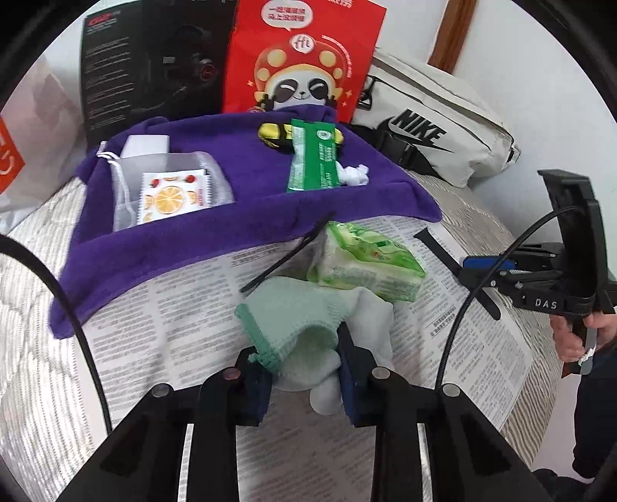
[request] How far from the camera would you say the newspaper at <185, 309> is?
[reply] About 14.1 centimetres.
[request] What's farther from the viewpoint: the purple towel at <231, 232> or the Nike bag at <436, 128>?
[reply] I'd go with the Nike bag.
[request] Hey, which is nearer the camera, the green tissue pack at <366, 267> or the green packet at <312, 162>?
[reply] The green tissue pack is the nearer one.
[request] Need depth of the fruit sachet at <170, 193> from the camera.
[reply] Its depth is about 17.1 centimetres.
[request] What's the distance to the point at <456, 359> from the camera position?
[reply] The point at <456, 359> sits about 15.4 centimetres away.
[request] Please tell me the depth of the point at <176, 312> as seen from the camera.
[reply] The point at <176, 312> sits about 13.7 centimetres away.
